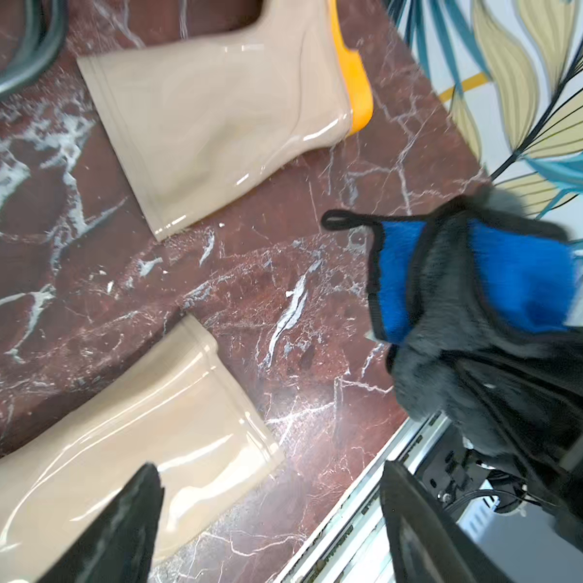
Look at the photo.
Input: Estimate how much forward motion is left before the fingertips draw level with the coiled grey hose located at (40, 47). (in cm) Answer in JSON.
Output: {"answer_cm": 30.0}
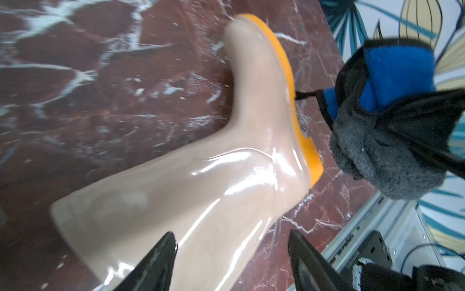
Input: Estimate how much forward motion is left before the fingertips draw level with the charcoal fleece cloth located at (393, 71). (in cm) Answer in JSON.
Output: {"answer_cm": 8.6}
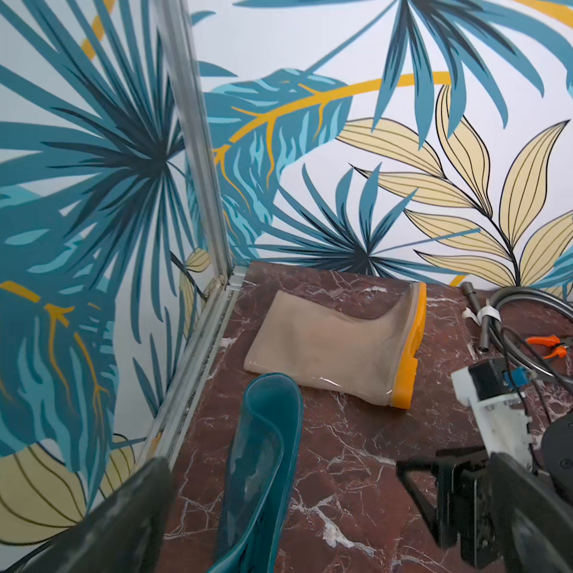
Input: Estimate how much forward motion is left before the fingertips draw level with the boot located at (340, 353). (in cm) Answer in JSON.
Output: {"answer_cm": 37.0}
